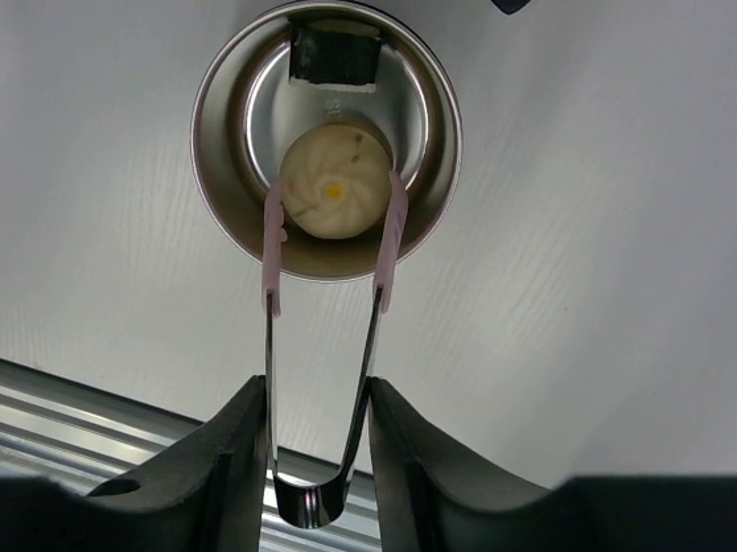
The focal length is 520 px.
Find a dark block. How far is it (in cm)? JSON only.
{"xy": [333, 56], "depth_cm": 22.0}
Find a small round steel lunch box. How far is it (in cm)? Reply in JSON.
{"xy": [214, 119], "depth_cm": 23.9}
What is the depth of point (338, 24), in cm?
21.3
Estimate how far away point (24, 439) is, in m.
0.409
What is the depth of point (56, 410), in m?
0.391
